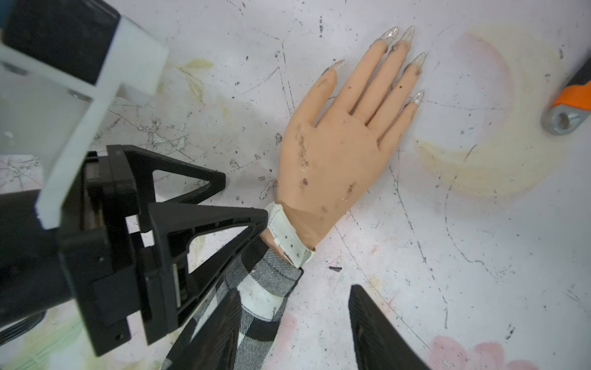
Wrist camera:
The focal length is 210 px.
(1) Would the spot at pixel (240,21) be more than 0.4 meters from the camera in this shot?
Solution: Nope.
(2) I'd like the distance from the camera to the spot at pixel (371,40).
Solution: I'd say 0.201 meters.
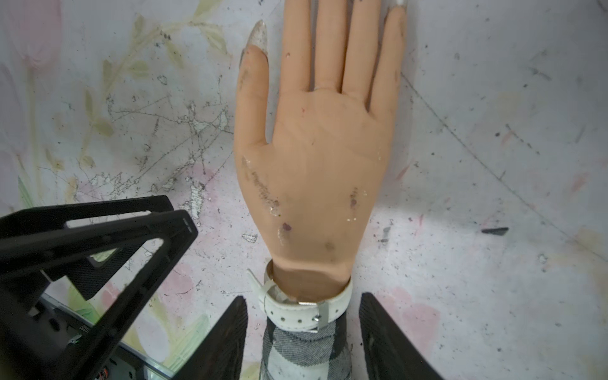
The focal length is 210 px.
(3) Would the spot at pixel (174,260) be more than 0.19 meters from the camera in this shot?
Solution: Nope.
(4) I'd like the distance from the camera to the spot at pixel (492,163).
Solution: I'd say 0.118 meters.
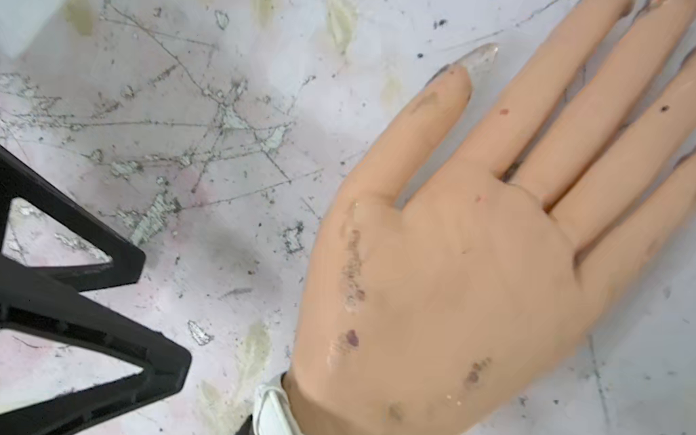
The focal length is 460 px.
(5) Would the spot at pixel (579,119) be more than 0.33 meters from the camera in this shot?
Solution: Nope.
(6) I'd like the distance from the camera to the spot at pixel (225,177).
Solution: I'd say 0.218 meters.
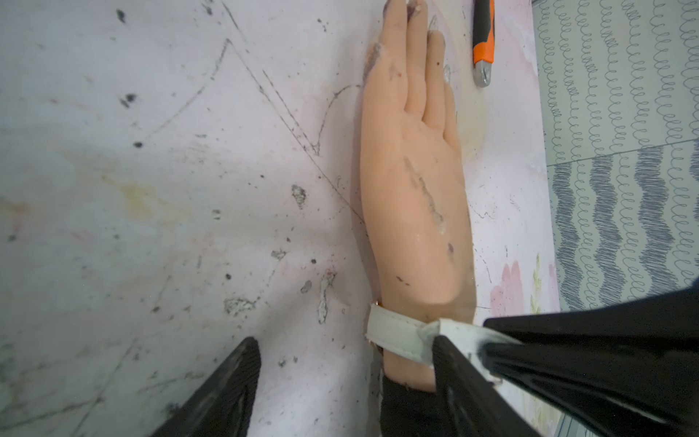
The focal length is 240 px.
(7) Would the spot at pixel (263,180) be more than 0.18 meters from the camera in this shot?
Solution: Nope.
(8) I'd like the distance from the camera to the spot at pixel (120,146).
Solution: I'd say 0.075 meters.
